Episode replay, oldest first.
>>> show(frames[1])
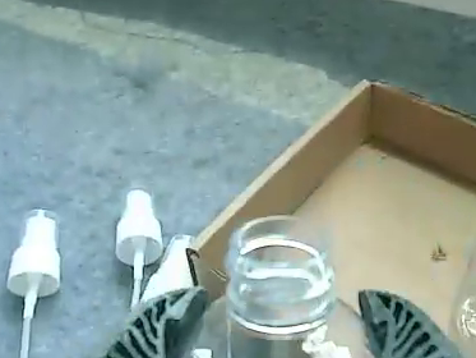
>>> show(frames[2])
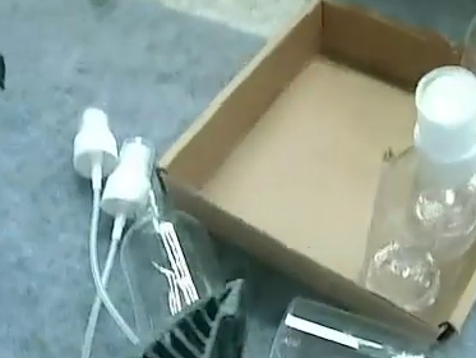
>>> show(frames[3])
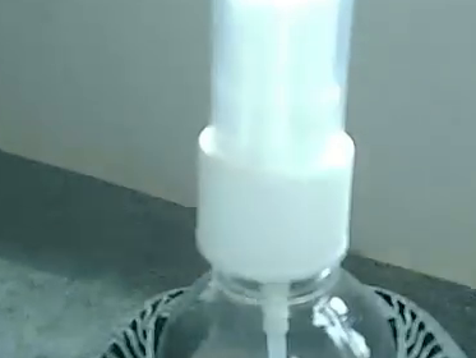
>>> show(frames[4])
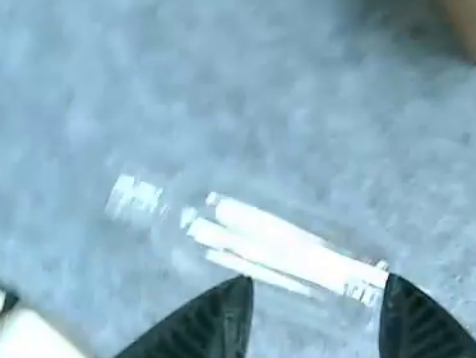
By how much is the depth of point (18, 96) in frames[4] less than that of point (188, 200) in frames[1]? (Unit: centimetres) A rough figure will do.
13
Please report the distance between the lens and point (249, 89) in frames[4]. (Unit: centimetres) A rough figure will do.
20
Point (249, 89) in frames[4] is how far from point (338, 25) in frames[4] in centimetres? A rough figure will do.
4
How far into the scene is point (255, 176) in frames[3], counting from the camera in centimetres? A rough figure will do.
8
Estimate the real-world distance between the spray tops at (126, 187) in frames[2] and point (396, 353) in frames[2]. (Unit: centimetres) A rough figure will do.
15
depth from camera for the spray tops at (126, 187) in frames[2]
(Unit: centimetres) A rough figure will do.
30
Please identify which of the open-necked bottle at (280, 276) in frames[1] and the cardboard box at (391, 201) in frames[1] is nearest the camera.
open-necked bottle
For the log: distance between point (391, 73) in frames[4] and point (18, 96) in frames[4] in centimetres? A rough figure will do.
13
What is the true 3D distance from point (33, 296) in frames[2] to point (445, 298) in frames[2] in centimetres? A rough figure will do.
19
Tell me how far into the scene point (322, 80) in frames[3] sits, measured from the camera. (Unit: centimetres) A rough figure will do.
8
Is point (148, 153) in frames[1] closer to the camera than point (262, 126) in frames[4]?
no
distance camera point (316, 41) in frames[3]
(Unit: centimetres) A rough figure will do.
8
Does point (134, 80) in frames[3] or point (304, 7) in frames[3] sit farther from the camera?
point (134, 80) in frames[3]
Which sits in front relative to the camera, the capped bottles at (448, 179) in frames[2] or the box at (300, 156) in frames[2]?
capped bottles
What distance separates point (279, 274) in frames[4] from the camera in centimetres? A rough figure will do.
22
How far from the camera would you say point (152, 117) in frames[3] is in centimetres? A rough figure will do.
46
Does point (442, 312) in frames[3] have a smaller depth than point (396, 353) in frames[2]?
no
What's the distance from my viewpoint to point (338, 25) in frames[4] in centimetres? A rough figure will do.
20
